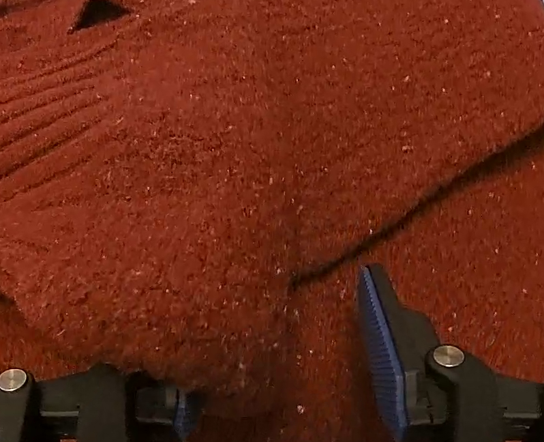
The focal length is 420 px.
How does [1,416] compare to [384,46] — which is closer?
[1,416]

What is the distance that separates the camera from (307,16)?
0.704 feet

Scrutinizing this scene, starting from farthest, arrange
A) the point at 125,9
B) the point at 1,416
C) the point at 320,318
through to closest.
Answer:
the point at 125,9 → the point at 320,318 → the point at 1,416

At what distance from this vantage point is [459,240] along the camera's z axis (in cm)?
17.9

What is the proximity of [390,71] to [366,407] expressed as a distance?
160 millimetres

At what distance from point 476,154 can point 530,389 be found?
0.132 meters

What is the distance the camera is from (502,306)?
0.167 meters

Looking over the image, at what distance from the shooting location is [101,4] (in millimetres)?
226

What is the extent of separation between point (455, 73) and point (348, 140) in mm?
74

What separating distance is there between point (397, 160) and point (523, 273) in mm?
83

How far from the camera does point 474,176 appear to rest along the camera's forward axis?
0.187 m

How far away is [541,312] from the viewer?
0.166 metres

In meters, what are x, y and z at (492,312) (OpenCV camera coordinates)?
(0.098, 0.044, 0.167)

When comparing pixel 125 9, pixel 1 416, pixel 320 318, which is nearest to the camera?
pixel 1 416

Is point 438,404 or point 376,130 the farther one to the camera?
point 376,130

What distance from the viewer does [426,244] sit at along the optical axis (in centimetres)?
17.7

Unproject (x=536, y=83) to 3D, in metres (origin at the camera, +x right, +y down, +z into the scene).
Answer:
(0.145, -0.071, 0.187)

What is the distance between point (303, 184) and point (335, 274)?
0.041 metres

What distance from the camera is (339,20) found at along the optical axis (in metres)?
0.214

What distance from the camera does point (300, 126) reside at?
190 mm

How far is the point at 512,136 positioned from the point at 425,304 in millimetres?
95

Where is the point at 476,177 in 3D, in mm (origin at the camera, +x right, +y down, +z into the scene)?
(100, -19, 187)

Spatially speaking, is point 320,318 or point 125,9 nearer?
point 320,318
